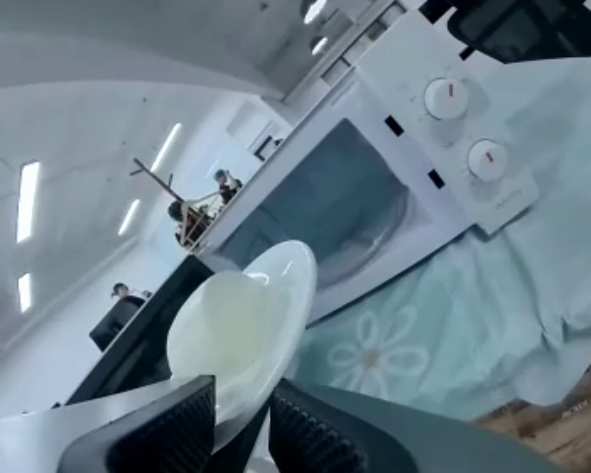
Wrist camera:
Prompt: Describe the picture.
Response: A gripper holds a white dish in front of a white microwave on a pale green flowered cloth, with people in the bright room behind.

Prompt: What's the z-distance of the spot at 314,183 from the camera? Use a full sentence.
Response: The z-distance from the camera to the spot at 314,183 is 31.5cm.

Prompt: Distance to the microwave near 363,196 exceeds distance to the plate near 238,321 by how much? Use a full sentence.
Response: The depth offset of the microwave near 363,196 relative to the plate near 238,321 is 19.6cm.

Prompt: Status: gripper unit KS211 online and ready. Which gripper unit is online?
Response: Unit KS211

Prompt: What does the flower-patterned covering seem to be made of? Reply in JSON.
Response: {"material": "fabric"}

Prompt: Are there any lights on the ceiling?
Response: Yes, there are several lights on the ceiling.

